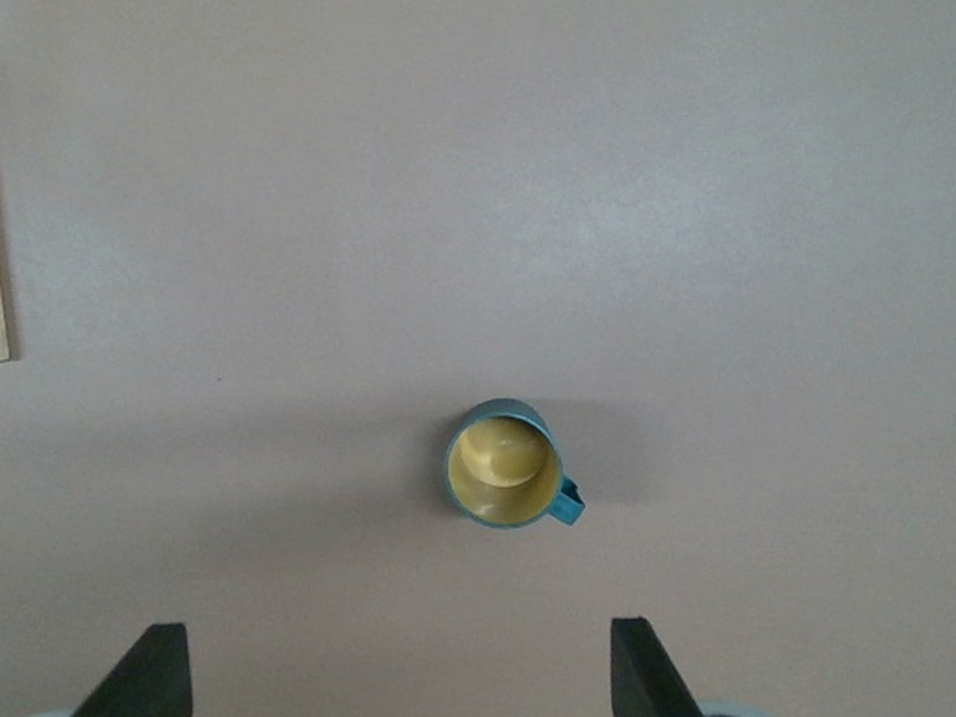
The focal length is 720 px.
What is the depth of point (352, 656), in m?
0.62
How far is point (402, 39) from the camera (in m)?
0.57
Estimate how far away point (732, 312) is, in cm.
57.2
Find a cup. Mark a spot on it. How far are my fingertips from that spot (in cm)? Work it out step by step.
Where the fingertips would meet: at (403, 630), depth: about 16.4 cm
Cup: at (506, 477), depth: about 59.3 cm
Forward = object depth - fingertip depth = 59.3 - 16.4 = 42.9 cm
Right of the fingertips: about 5.7 cm
Down from the fingertips: about 2.9 cm
Distance = sqrt(forward^2 + right^2 + down^2) = sqrt(42.9^2 + 5.7^2 + 2.9^2) = 43.4 cm
